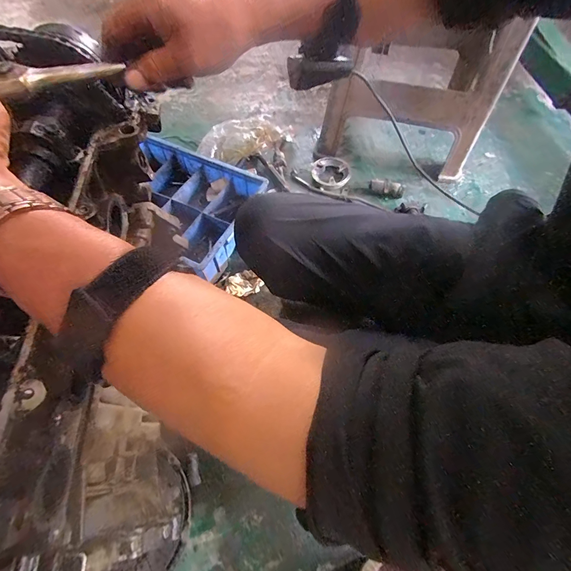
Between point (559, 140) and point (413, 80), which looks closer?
point (559, 140)

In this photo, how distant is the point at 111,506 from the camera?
35.9 cm

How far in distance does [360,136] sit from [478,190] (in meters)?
0.395

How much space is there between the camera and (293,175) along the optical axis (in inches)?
39.11

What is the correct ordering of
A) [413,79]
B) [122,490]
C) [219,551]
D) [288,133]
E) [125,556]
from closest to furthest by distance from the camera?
[125,556]
[122,490]
[219,551]
[288,133]
[413,79]

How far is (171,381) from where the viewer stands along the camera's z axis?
0.501 feet

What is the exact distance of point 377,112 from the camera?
2.945 ft

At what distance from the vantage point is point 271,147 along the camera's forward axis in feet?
3.224

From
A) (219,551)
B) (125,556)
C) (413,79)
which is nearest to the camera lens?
(125,556)

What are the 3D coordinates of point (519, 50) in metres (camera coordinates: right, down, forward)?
(0.500, -0.501, 0.676)

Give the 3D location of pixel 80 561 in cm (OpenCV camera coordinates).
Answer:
(-17.0, 22.9, 26.3)

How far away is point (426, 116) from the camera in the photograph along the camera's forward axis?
80.1 centimetres

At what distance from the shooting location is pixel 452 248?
401 millimetres

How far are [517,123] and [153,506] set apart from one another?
130.5cm

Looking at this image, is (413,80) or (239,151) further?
(413,80)

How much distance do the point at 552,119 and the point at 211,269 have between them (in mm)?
1156

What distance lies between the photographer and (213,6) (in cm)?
25.3

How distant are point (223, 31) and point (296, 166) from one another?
0.774 metres

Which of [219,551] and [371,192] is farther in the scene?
[371,192]

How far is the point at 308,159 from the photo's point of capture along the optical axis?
1.034 meters

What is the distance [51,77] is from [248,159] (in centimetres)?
77.4

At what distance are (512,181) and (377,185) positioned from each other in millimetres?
387

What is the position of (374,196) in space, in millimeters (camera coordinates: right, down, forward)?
(257, -256, 912)
